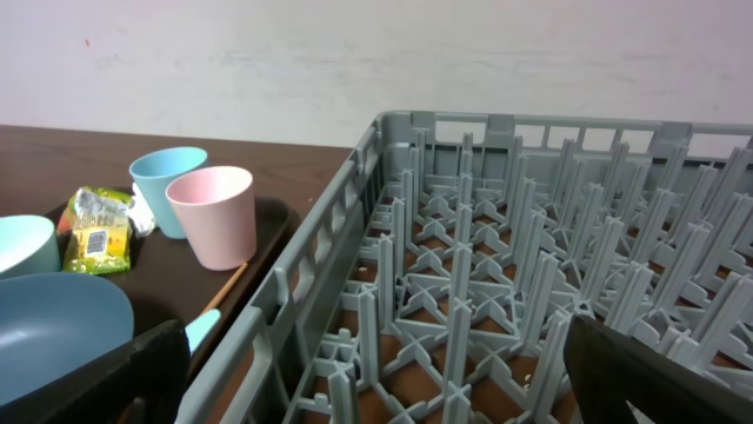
Left/right direction to push the pink cup at (207,219) to the bowl at (66,312): left.
Sideways direction for the light blue cup at (166,164) to reach alignment with the gripper, in image terms: right.
the on-screen vertical direction for getting the bowl at (66,312) to the pink cup at (207,219) is up
